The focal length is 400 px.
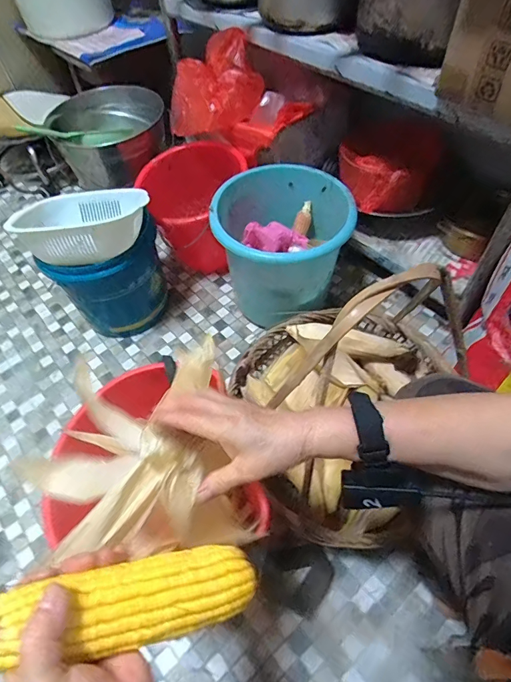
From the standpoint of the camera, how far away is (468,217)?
1.01 metres

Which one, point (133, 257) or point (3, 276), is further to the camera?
point (3, 276)

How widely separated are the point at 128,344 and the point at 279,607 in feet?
2.10

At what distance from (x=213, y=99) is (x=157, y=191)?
28.8cm

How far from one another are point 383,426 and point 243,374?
43.7cm

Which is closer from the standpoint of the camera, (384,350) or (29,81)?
(384,350)

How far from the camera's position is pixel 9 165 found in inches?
51.27

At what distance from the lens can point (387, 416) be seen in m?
0.36

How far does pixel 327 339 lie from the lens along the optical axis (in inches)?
18.03

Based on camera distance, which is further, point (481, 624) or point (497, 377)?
point (497, 377)

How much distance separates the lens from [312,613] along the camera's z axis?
65.3cm

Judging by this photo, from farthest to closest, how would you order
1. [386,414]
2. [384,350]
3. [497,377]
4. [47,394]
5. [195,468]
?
[47,394]
[384,350]
[497,377]
[195,468]
[386,414]

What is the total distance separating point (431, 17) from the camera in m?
0.64

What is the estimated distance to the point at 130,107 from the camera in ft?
3.53

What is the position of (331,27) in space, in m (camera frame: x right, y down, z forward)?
(0.150, -0.620, 0.792)

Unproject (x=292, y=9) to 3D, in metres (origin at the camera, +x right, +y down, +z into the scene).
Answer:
(0.075, -0.671, 0.812)

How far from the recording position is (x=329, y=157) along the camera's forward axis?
1.02 m

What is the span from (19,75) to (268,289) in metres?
1.15

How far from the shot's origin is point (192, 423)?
1.239 ft

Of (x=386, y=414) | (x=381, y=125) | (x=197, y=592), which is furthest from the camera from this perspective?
(x=381, y=125)

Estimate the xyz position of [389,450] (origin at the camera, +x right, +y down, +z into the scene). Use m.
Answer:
(0.121, 0.099, 0.363)

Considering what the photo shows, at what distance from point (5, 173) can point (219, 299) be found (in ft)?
2.87

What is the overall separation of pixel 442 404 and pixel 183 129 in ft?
2.93
